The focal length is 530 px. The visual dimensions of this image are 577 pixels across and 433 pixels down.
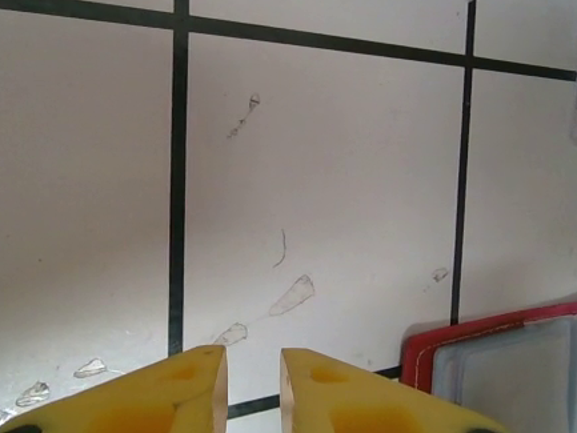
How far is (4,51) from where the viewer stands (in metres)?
0.102

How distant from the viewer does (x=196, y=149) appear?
12.8 cm

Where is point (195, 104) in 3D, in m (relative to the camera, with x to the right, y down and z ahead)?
(-0.023, -0.027, 0.126)

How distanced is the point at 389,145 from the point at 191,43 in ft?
0.225

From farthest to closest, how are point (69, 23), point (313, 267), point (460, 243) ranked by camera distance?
point (460, 243) > point (313, 267) > point (69, 23)

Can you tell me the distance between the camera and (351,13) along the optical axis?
0.147m

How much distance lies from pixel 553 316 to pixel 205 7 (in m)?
0.175

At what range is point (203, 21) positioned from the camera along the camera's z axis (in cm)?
12.4

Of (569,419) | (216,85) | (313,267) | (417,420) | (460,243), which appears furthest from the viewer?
(569,419)

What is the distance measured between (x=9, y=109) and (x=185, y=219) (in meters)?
0.047

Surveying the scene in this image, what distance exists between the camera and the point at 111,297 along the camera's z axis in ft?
0.399

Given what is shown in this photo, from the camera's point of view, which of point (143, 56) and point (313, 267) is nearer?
point (143, 56)

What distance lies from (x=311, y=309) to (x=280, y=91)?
0.062 m

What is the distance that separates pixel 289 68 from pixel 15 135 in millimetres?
70

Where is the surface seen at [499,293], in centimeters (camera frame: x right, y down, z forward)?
(7.5, 2.7, 19.7)

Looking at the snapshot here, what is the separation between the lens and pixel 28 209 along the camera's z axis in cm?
10.9

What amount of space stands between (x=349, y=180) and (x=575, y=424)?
148mm

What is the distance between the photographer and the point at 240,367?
14.3cm

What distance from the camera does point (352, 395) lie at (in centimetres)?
7.5

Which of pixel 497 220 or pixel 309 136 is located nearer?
pixel 309 136

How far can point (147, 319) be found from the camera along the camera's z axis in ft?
0.417

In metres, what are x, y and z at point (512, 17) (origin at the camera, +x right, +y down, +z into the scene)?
(0.077, -0.068, 0.182)

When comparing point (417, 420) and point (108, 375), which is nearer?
point (417, 420)
